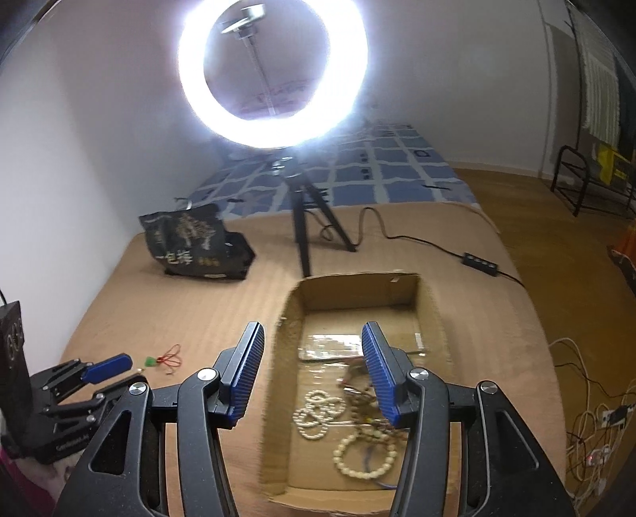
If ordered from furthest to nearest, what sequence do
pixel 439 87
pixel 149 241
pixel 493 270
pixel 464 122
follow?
pixel 464 122 > pixel 439 87 > pixel 149 241 > pixel 493 270

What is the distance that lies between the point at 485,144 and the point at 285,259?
5.322 ft

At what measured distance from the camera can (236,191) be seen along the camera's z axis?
774 mm

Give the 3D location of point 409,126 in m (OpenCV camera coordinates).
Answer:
(0.546, -0.777, 1.147)

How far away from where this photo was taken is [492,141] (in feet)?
3.799

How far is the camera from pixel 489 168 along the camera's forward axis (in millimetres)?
1285

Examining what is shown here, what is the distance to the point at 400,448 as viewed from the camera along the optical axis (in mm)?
185

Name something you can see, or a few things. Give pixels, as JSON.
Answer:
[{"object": "white bracelets", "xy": [318, 413]}]

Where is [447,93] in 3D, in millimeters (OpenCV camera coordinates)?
(814, -1030, 1040)

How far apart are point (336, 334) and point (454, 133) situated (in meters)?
1.562

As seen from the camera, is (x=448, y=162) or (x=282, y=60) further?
(x=448, y=162)

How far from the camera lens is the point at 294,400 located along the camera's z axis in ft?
0.816

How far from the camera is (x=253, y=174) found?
868 mm

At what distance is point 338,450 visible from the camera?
195mm

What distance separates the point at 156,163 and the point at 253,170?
389 mm

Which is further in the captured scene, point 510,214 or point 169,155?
point 510,214

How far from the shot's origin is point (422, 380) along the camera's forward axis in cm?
7.3

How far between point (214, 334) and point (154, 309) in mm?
175
